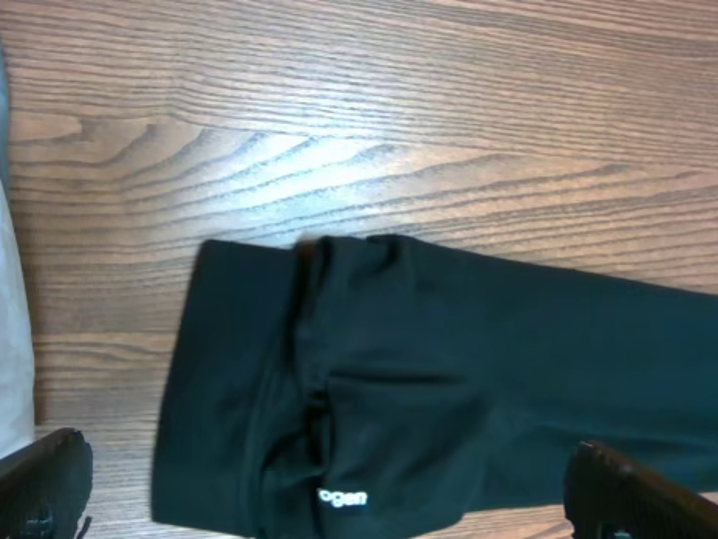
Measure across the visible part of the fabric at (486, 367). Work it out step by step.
True size ≈ 18.4 cm
Endpoints: (482, 255), (491, 506)
Size in the image = √((491 - 482)² + (506 - 255)²) = 251 px
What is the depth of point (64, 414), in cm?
29.5
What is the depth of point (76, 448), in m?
0.09
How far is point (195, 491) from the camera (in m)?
0.32
